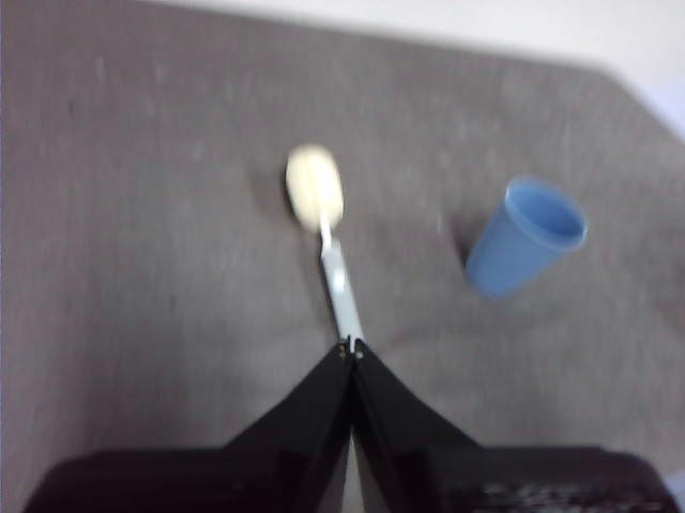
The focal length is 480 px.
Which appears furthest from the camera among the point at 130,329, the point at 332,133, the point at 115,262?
the point at 332,133

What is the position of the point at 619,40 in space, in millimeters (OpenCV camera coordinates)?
(533, -432, 968)

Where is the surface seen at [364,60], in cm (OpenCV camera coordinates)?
(2.0, -29.8, 73.7)

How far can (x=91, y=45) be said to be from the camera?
557 mm

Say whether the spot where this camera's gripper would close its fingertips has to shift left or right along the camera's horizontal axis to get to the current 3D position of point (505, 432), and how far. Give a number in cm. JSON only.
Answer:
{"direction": "right", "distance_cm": 13.1}

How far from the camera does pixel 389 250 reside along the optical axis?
50.9 cm

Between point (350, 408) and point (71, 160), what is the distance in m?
0.440

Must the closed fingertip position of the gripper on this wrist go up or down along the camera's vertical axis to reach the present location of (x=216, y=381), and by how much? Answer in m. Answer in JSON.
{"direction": "down", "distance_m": 0.065}

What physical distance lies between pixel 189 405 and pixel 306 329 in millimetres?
111

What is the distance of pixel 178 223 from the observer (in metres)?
0.444

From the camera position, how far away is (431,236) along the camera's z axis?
1.784 feet

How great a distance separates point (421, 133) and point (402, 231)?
0.198 m

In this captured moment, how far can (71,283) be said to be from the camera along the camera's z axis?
37.6cm

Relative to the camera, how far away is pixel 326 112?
2.055 ft

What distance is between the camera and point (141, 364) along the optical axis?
13.84 inches

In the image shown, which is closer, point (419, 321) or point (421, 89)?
point (419, 321)

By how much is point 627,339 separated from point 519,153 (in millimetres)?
306

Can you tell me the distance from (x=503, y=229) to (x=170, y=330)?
30.4cm

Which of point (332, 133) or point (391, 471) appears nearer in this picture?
point (391, 471)

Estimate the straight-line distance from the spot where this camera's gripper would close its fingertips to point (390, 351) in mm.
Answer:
301

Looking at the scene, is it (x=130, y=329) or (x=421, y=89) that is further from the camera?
(x=421, y=89)

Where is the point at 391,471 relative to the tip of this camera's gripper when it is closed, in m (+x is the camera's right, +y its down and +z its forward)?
(0.006, 0.006, -0.057)

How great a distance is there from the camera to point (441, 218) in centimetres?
56.9

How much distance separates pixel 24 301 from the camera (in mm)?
357

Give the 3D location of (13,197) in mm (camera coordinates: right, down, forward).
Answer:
(-282, -50, 408)

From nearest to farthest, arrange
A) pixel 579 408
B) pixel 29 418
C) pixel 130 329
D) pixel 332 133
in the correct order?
pixel 29 418, pixel 130 329, pixel 579 408, pixel 332 133

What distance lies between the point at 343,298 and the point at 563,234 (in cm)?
22.5
